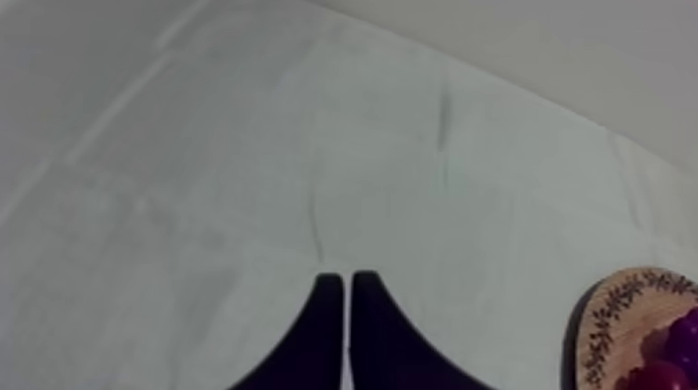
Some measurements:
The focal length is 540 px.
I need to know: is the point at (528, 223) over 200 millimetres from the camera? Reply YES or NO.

YES

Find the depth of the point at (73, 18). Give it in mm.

506

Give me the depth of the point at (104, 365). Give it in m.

0.270

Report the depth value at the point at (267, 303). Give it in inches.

13.1

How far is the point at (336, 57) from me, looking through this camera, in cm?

58.2

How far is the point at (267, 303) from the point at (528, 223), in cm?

25.5

